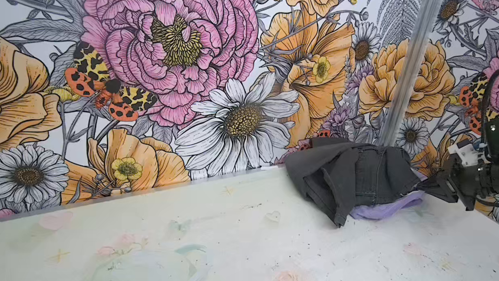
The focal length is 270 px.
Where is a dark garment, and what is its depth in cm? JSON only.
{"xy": [346, 175], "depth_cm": 64.8}
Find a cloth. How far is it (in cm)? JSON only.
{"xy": [379, 212], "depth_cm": 63.4}
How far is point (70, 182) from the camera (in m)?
0.576
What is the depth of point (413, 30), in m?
0.853
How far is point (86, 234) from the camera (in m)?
0.503
